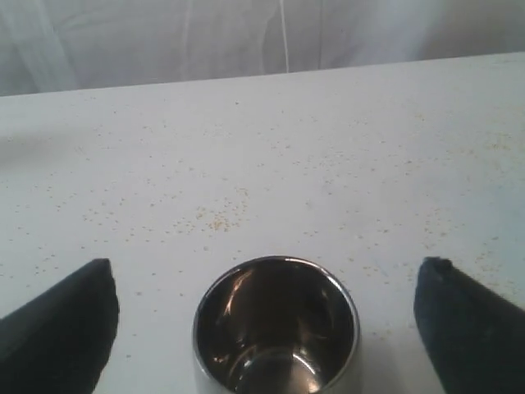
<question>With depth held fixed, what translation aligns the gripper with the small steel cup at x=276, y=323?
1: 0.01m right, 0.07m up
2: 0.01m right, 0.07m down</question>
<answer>2</answer>
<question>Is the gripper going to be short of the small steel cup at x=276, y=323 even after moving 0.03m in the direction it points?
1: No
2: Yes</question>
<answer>2</answer>
